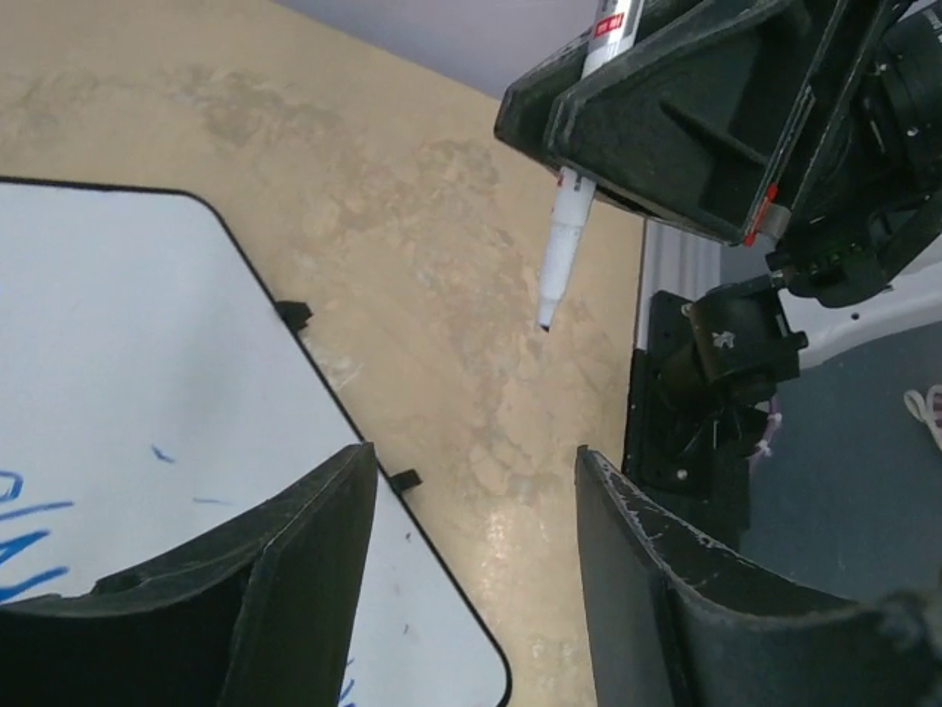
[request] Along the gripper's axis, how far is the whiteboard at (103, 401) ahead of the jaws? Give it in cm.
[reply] 11.5 cm
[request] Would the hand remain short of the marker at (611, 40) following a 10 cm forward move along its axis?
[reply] no
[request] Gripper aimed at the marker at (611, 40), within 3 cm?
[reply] no
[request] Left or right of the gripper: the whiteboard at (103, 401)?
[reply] left
